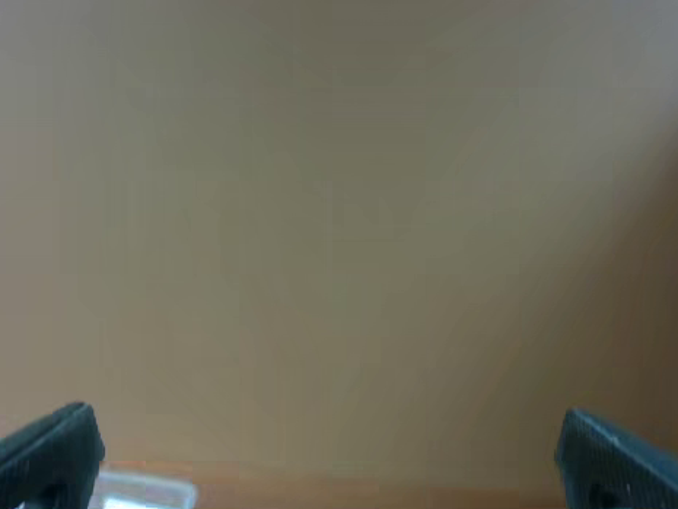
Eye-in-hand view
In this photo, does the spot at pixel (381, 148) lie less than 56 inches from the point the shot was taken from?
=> yes
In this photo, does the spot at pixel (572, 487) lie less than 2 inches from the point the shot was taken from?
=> no
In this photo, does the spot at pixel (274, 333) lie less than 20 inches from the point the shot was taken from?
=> no
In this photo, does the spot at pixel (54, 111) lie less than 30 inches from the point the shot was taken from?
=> yes
